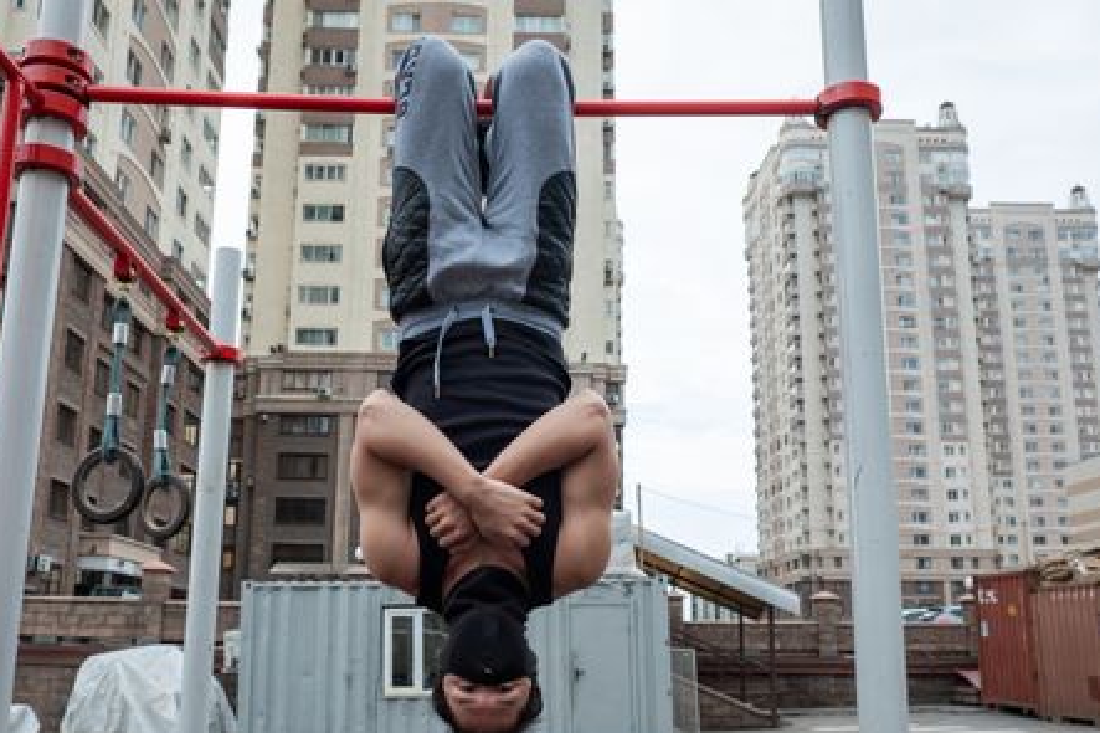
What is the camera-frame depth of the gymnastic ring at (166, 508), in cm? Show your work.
Opposite edges: (164, 474), (164, 542)
Actual size across the view ≈ 35.0 cm
Size in pixels = 542 - 474 = 68 px
Focal length ≈ 980 px
Distance from the camera = focal length * actual size / size in pixels = 980 * 35.0 / 68 = 504.4 cm
